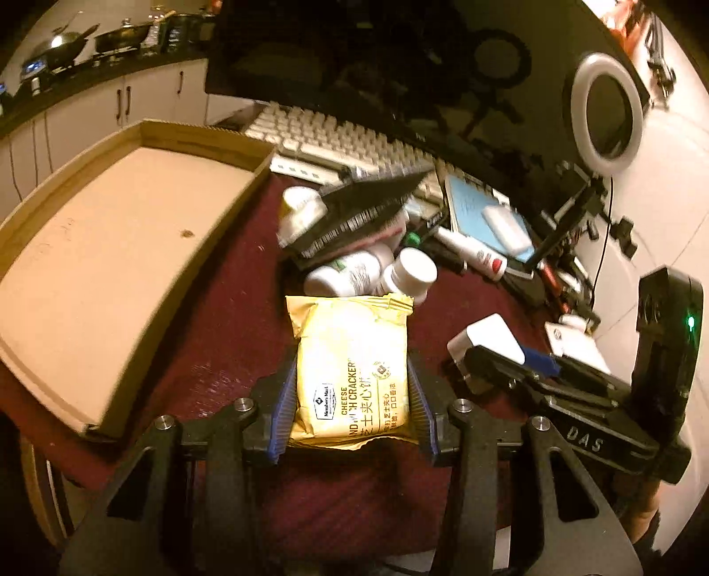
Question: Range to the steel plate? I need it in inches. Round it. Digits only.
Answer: Not in view.

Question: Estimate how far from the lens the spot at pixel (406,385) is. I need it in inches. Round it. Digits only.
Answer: 4

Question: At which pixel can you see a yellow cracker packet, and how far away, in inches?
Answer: (352,372), 4 inches

